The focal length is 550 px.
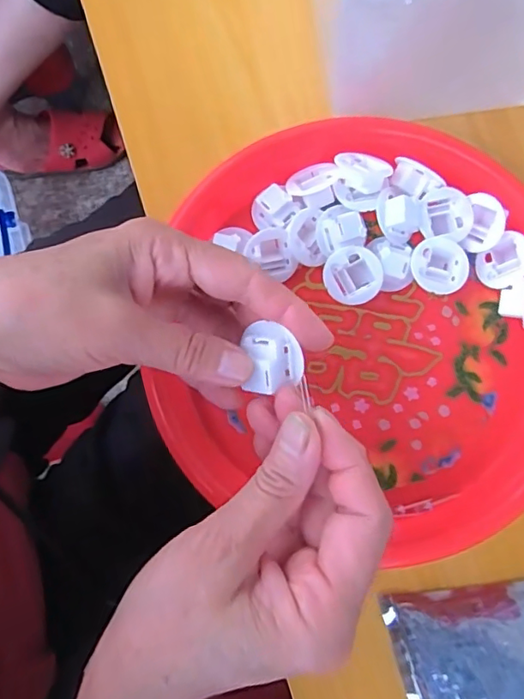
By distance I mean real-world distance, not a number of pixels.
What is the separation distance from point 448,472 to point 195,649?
0.180 meters

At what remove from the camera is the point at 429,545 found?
0.939 ft

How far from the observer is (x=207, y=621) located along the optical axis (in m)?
0.188

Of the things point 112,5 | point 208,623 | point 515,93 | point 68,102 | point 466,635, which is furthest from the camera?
point 68,102

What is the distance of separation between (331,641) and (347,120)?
0.868 ft

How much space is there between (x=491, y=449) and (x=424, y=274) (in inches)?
4.16

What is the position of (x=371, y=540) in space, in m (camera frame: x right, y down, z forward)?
(0.038, 0.066, 0.193)

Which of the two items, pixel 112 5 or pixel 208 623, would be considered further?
pixel 112 5

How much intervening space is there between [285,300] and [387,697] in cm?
28.7

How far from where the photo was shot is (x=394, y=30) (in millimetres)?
226

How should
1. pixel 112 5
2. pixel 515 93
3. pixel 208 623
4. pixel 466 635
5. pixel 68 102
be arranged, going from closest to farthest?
pixel 208 623, pixel 466 635, pixel 515 93, pixel 112 5, pixel 68 102

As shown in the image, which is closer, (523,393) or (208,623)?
(208,623)

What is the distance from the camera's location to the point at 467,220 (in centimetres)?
31.6

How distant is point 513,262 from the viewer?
31.1 centimetres

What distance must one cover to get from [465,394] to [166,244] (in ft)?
0.644

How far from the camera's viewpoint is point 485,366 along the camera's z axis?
318mm

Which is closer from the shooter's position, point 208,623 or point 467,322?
point 208,623

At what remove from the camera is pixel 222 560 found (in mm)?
193

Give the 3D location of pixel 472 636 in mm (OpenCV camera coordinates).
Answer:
(108, 146, 287)

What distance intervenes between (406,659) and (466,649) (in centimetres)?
3.1

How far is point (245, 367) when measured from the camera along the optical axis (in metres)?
0.224

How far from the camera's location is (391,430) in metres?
0.312

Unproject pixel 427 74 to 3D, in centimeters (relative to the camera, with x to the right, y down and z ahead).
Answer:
(8.6, -14.3, 27.5)
